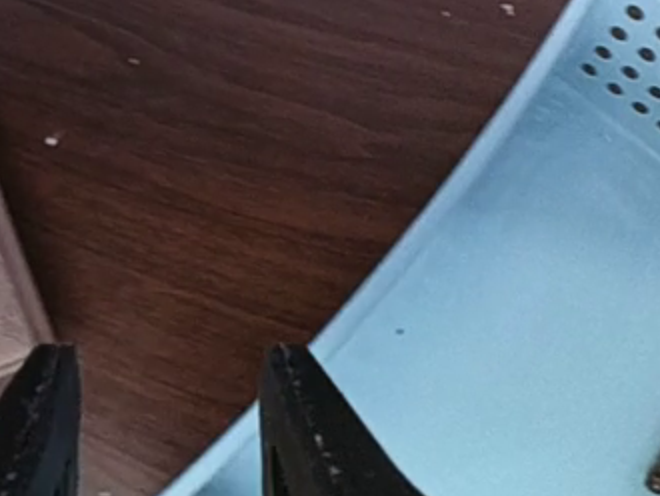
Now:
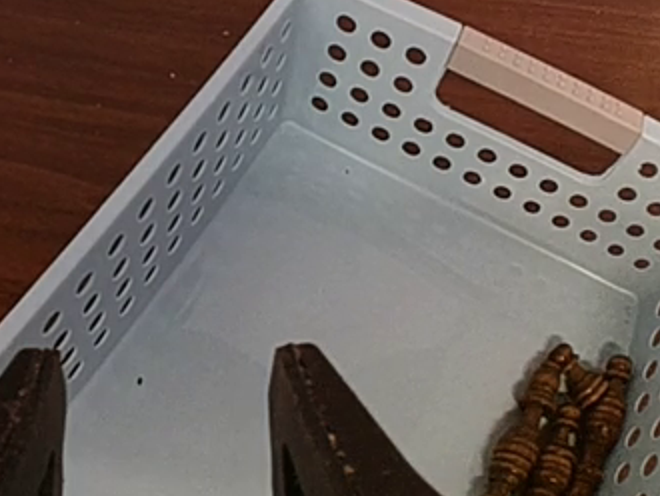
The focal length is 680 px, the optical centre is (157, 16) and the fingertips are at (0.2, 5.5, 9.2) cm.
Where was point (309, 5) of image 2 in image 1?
out of view
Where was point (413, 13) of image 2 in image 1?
out of view
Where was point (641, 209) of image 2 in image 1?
out of view
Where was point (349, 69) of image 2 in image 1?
[627, 50]
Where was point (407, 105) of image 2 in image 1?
out of view
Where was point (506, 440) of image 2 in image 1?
out of view
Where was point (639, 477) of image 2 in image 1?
out of view
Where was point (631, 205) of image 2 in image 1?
out of view
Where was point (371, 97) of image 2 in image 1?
[641, 76]
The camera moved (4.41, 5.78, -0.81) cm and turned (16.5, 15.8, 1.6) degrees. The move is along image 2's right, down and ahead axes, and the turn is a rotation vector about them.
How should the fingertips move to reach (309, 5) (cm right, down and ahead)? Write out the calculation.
In image 1: out of view, so can't triangulate
Depth: about 25.3 cm
Right of the camera = (x - centre x) * depth / focal length = (309 - 157) * 25.3 / 680 = 5.7 cm
Down from the camera = (y - centre y) * depth / focal length = (5 - 16) * 25.3 / 680 = -0.4 cm
From the fingertips = (right, down, depth) - fingertips = (5.7, -0.4, 25.3) - (0.2, 5.5, 9.2) = (5.5, -5.9, 16.1) cm
Would the fingertips close on that exact spot? no
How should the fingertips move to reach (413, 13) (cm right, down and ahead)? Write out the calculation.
In image 1: out of view, so can't triangulate
Depth: about 23.8 cm
Right of the camera: about 9.4 cm
Down from the camera: about -0.1 cm
From the fingertips = (right, down, depth) - fingertips = (9.4, -0.1, 23.8) - (0.2, 5.5, 9.2) = (9.2, -5.6, 14.6) cm
Would the fingertips close on that exact spot? no
